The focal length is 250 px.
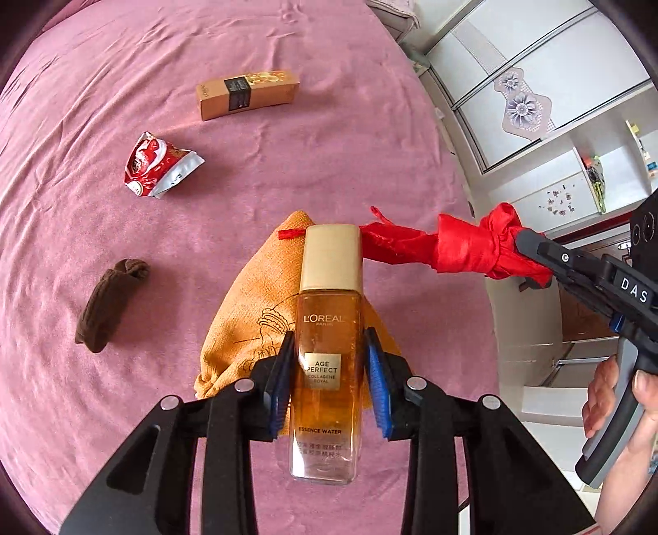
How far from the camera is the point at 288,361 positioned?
9.8cm

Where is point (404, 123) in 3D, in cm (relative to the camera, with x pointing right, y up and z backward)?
(12.6, 25.9, -36.4)

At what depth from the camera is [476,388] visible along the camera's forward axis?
0.31m

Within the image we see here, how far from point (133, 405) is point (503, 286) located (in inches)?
65.91

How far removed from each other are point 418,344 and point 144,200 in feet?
1.13

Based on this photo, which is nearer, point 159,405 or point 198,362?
point 159,405

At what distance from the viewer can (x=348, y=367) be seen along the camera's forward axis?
100 mm

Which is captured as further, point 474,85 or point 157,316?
point 474,85

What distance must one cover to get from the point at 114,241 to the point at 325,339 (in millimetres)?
230

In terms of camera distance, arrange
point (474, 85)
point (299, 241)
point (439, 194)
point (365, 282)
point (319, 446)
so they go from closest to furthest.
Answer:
point (319, 446), point (299, 241), point (365, 282), point (439, 194), point (474, 85)

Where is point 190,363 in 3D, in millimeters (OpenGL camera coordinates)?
(-122, -77, -187)

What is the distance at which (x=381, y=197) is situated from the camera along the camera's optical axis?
1.000ft

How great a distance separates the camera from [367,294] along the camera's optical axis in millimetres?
268

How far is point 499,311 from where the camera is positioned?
48.16 inches

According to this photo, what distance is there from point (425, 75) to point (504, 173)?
1.01 m

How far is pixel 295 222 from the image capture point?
148mm

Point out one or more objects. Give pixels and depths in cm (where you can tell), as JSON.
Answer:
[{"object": "brown rolled sock", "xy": [110, 305]}, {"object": "gold carton", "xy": [246, 93], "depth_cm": 22.7}, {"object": "crumpled red snack wrapper", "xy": [157, 168], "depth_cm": 18.3}, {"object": "pink bedspread", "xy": [369, 144], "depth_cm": 31.8}, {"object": "orange cloth bag", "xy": [242, 312], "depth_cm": 13.3}, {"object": "red cloth", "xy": [443, 246], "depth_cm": 15.3}]

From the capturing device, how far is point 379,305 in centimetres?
27.1
